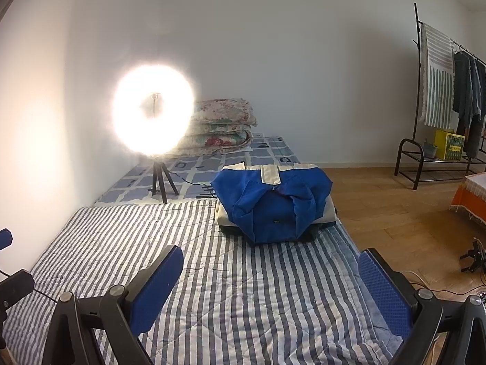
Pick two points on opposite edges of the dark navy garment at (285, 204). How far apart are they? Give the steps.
Actual size ≈ 26.1 cm
Edge pixels: (223, 206), (324, 204)
Size in the image = √((324 - 223)² + (206 - 204)²) = 101 px
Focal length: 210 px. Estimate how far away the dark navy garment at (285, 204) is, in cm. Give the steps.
Distance = focal length × actual size / size in the image = 210 × 26.1 / 101 = 54.3 cm
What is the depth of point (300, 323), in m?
0.337
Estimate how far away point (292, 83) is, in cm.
172.8
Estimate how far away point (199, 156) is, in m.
1.363
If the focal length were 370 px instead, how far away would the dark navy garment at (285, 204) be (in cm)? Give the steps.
Distance = focal length × actual size / size in the image = 370 × 26.1 / 101 = 95.6 cm
